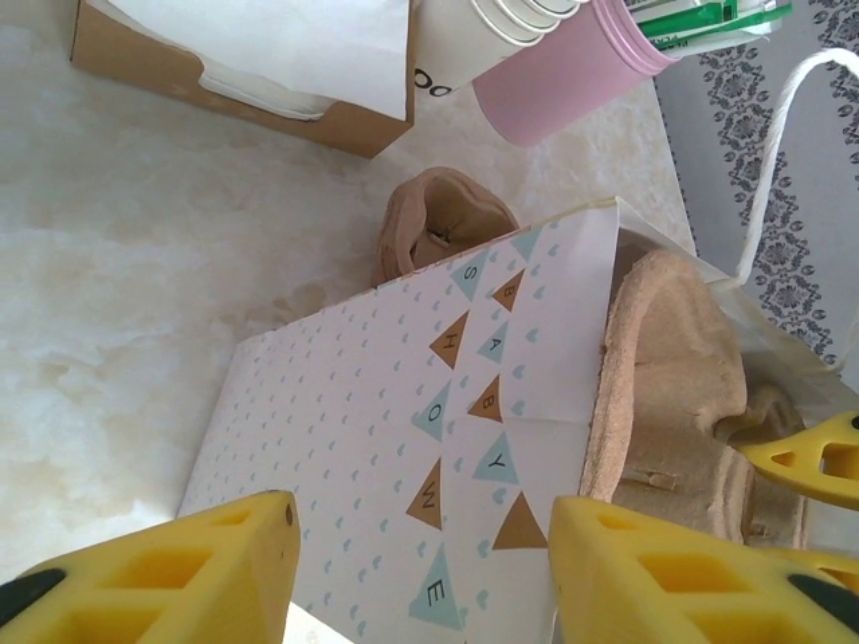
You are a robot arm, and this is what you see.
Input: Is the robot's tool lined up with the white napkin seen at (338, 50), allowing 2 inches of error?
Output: no
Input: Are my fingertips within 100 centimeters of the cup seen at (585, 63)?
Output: yes
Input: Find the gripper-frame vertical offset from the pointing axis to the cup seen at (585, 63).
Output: The TCP, moving up or down in the gripper's own frame to center on the cup seen at (585, 63), needs to go 7.7 centimeters up.
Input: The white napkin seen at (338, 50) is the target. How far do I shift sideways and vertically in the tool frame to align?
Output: To center the white napkin seen at (338, 50) on the tool axis, the gripper moves 5.9 centimeters to the left and 8.4 centimeters up.
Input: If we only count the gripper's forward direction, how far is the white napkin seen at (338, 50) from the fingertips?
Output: The white napkin seen at (338, 50) lies ahead of the gripper tips, along the gripper axis, by 33.5 centimeters.
